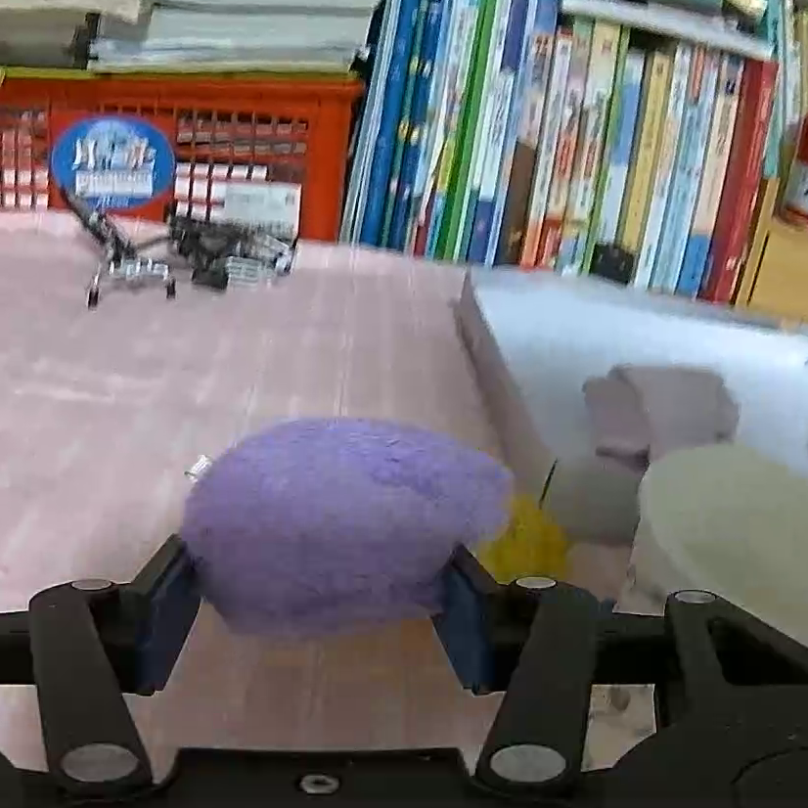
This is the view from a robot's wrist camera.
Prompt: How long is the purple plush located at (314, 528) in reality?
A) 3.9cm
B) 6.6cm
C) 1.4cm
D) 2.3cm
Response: B

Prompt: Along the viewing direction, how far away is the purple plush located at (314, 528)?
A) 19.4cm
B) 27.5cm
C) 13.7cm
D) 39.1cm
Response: C

